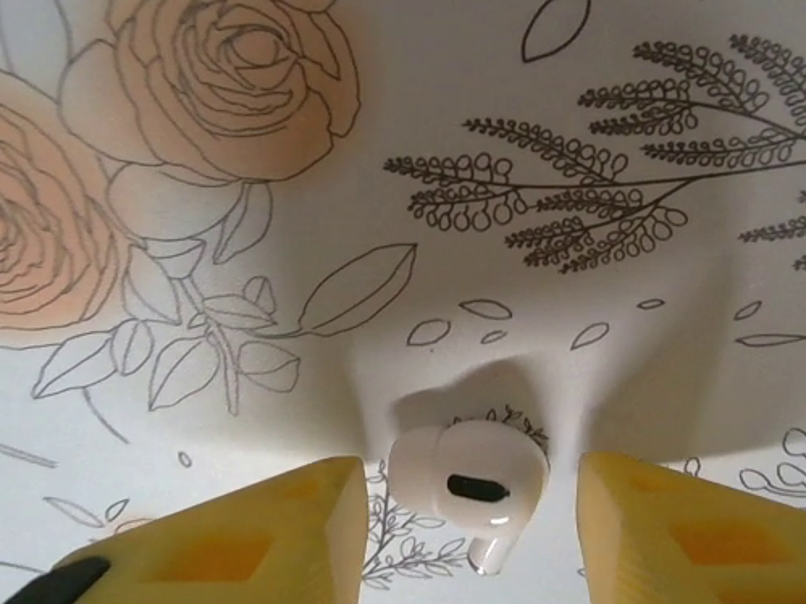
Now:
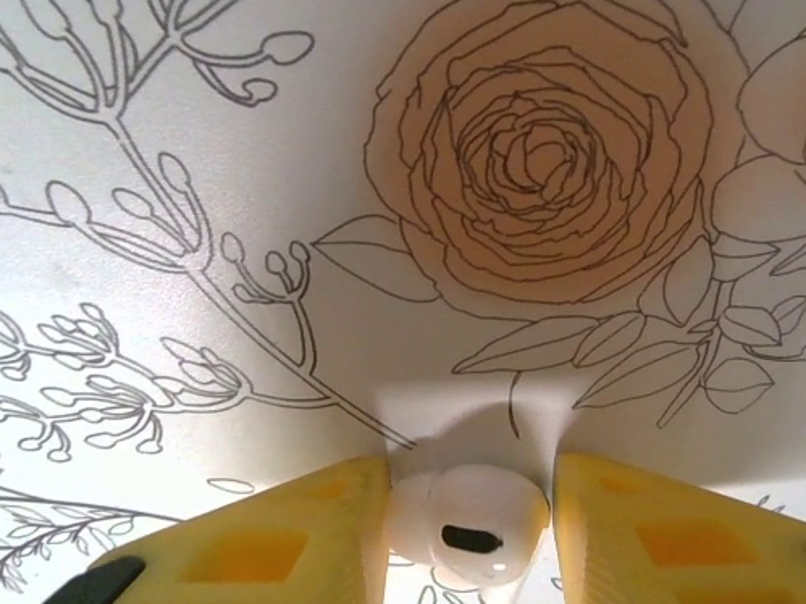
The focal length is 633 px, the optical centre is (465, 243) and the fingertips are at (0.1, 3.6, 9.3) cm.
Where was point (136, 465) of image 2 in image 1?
out of view
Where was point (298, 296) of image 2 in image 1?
out of view
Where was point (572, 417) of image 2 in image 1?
[156, 418]
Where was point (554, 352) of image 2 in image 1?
[98, 366]
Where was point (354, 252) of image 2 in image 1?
out of view
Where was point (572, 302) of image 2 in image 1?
[76, 322]
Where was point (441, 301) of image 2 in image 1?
out of view
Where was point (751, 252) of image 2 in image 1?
[183, 249]
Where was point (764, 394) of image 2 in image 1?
[300, 370]
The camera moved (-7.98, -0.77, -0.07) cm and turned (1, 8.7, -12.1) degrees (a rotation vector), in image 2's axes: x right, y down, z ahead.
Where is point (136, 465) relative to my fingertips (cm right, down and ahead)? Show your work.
Same point in image 1: out of view, so can't triangulate
Estimated depth ≈ 9.2 cm
Right of the camera = (x - centre x) · depth / focal length = (136 - 465) · 9.2 / 633 = -4.8 cm
Down from the camera = (y - centre y) · depth / focal length = (465 - 243) · 9.2 / 633 = 3.2 cm
From the fingertips = (right, down, depth) - fingertips = (-4.8, 3.2, 9.2) - (0.1, 3.6, 9.3) = (-4.9, -0.4, -0.1) cm
Would closing now pinch that exact spot? maybe
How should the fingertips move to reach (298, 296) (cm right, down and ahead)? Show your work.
Same point in image 1: out of view, so can't triangulate
Estimated depth ≈ 7.7 cm
Right of the camera = (x - centre x) · depth / focal length = (298 - 465) · 7.7 / 633 = -2.0 cm
Down from the camera = (y - centre y) · depth / focal length = (296 - 243) · 7.7 / 633 = 0.6 cm
From the fingertips = (right, down, depth) - fingertips = (-2.0, 0.6, 7.7) - (0.1, 3.6, 9.3) = (-2.1, -3.0, -1.6) cm
Would closing now pinch that exact spot? no
